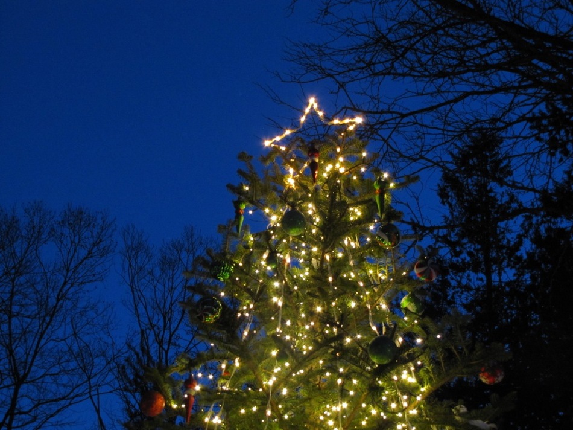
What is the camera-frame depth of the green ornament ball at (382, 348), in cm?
252.0
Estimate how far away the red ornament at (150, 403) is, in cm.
294.9
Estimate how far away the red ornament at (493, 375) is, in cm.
335.9
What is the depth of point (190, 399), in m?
3.045
